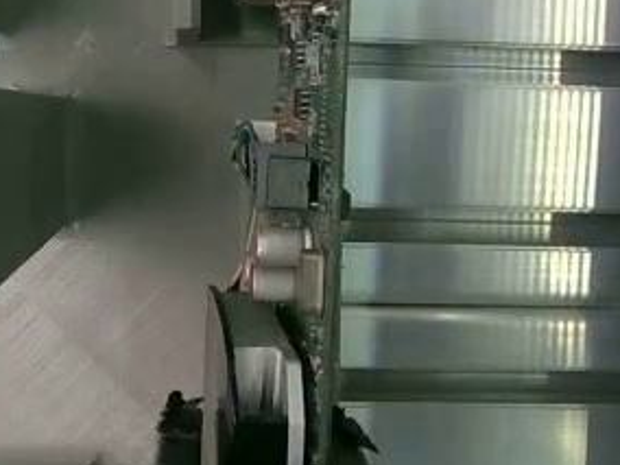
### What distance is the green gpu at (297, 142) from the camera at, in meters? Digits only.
0.142

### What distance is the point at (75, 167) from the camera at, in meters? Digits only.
0.196

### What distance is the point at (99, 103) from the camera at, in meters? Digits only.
0.194

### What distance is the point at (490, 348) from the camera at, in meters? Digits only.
0.222

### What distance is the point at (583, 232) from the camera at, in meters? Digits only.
0.221

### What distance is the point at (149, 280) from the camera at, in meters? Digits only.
0.202

